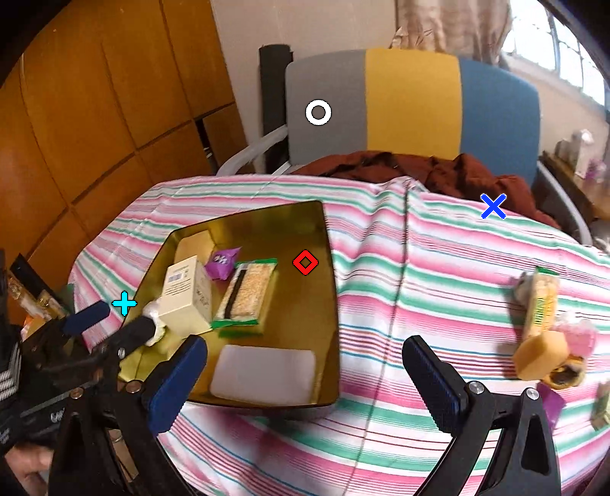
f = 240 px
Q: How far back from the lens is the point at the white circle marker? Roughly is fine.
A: About 85 centimetres
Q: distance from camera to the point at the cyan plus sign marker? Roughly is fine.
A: About 34 centimetres
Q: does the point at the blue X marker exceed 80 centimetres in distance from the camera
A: No
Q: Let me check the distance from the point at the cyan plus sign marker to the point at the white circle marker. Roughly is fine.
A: About 98 centimetres
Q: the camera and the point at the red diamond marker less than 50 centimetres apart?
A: Yes
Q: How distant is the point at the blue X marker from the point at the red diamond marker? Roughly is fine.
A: About 40 centimetres
